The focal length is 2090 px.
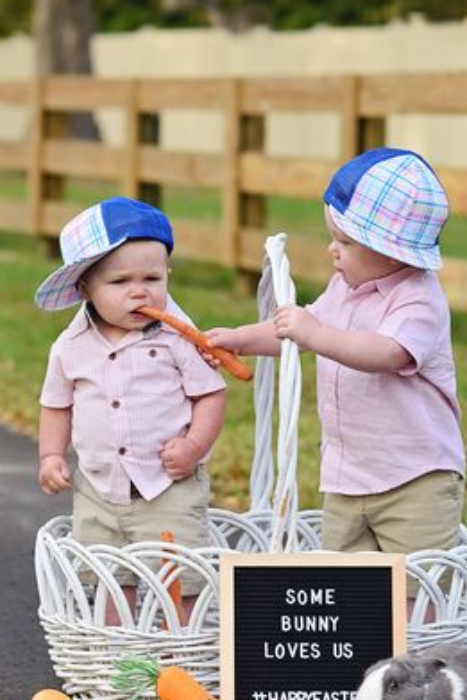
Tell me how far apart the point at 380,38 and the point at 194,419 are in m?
26.8

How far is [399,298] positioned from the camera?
4743 mm

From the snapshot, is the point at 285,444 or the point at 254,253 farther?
the point at 254,253

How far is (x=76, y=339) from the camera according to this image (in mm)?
5036

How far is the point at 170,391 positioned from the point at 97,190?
1906cm

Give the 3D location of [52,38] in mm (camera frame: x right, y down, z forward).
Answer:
(-2220, -3825, 25764)

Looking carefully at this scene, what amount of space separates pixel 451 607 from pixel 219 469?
9.80 feet

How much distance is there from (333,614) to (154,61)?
110 feet

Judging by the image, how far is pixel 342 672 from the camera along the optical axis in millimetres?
4408

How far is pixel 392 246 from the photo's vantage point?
4663 millimetres

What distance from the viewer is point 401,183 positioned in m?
4.67

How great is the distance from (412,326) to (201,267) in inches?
418

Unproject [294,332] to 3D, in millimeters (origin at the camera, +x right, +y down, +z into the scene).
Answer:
(131, -38, 4492)

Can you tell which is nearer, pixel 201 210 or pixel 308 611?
pixel 308 611

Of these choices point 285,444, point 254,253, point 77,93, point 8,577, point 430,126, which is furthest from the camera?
point 430,126

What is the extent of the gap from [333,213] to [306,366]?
4.87 metres

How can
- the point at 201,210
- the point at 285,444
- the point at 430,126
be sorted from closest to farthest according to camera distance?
1. the point at 285,444
2. the point at 201,210
3. the point at 430,126

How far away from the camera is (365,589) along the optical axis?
4.39 metres

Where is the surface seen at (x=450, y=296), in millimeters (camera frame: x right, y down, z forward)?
(1072, -266, 10325)

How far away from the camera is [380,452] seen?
482cm

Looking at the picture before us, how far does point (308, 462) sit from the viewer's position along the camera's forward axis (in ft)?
24.4

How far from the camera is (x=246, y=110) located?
1289 centimetres

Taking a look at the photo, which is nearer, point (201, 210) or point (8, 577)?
point (8, 577)
